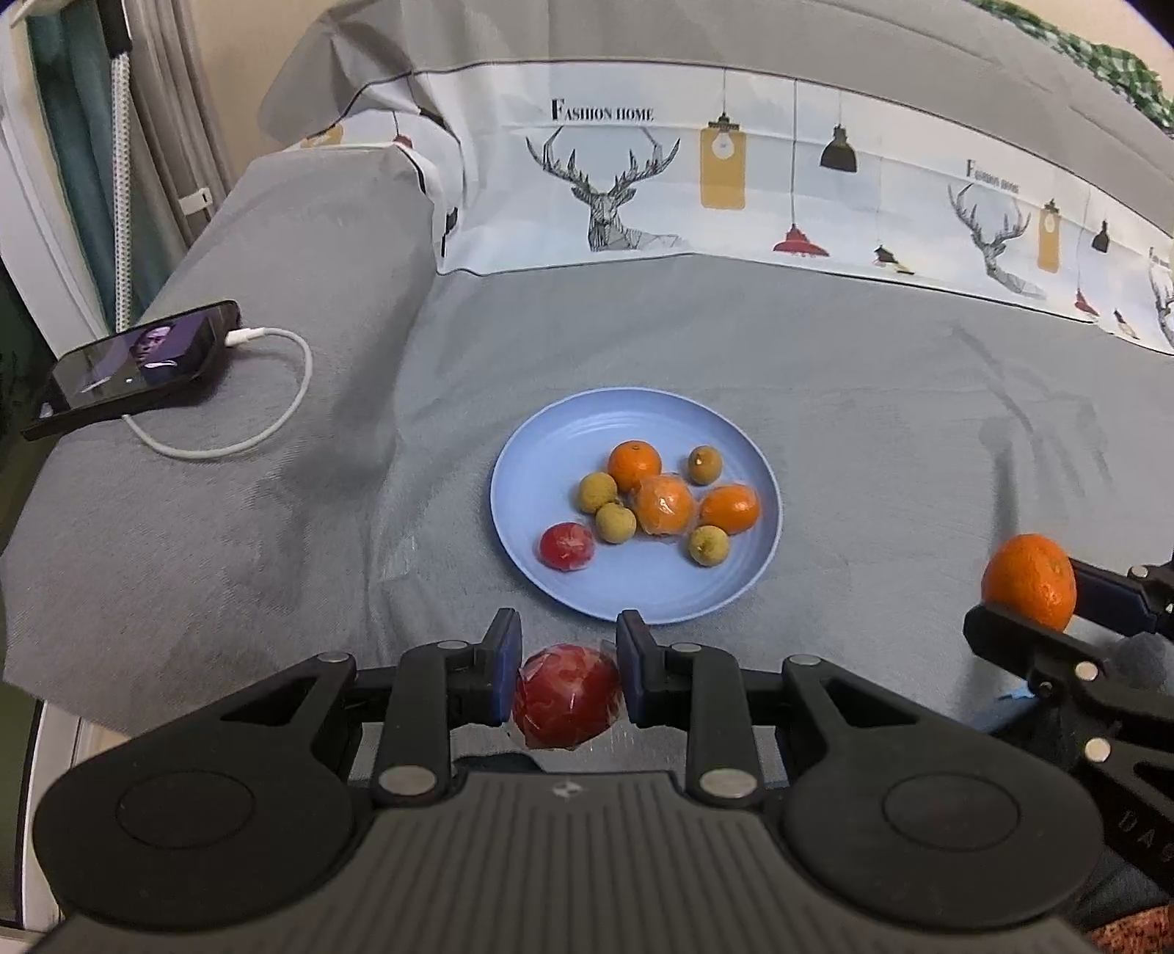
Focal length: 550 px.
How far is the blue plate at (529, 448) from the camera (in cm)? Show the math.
True span ≈ 19.9 cm
Edges: (489, 492), (782, 518)
Span in the image = √((782 - 489)² + (518 - 492)²) = 294 px
Distance from the camera = focal length × true span / span in the image = 550 × 19.9 / 294 = 37.2 cm
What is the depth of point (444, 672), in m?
0.091
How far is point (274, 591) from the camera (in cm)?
22.4
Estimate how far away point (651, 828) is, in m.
0.052
